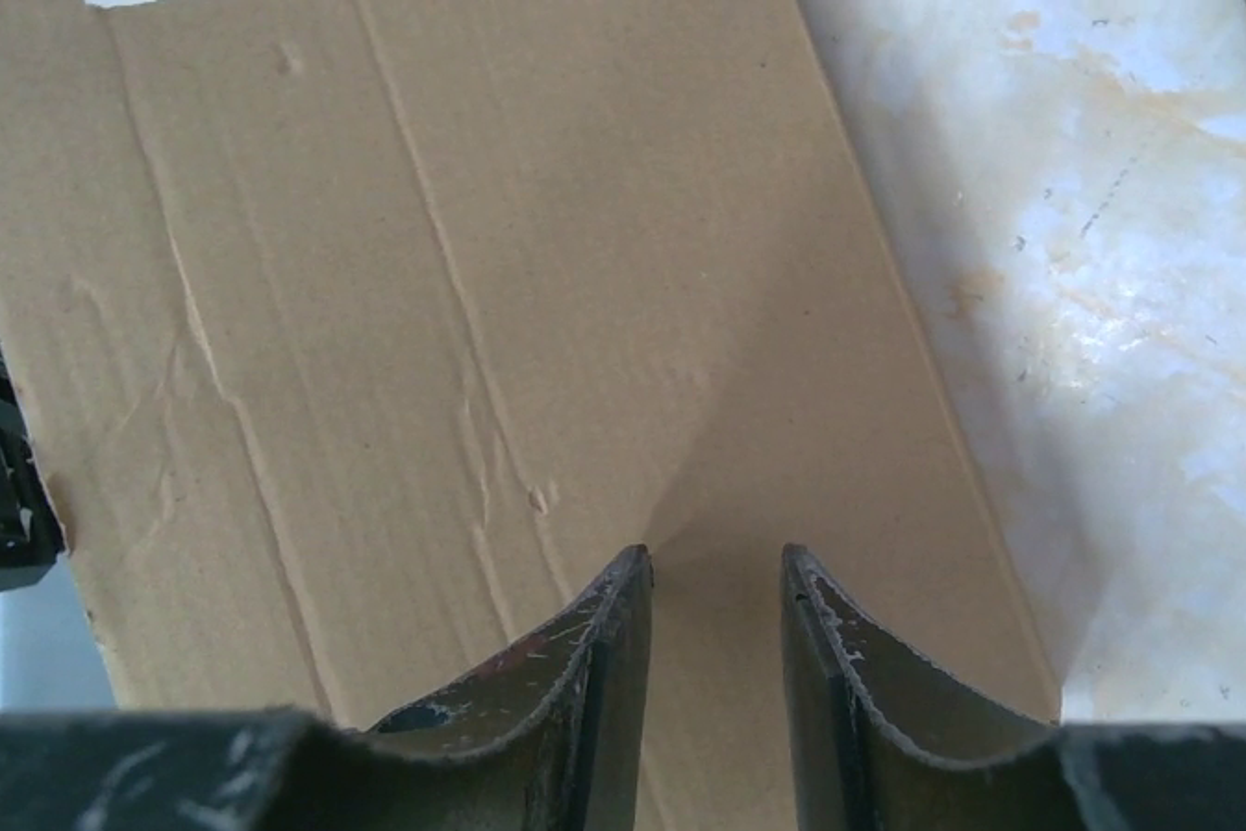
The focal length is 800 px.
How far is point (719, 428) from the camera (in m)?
0.16
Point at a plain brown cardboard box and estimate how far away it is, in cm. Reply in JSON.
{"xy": [456, 322], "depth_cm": 15.5}
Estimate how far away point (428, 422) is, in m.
0.15
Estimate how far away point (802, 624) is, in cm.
11.0
